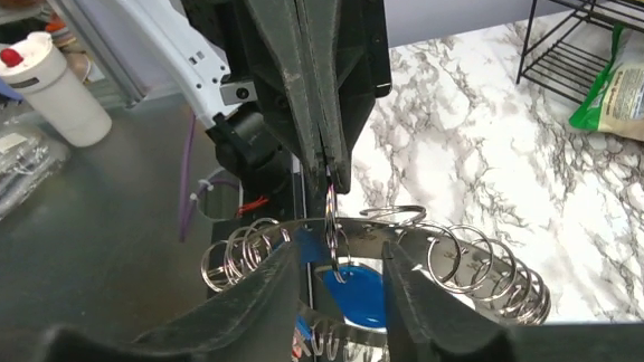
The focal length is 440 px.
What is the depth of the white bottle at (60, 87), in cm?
63.8
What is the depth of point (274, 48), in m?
0.143
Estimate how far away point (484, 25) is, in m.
0.783
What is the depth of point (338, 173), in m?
0.137
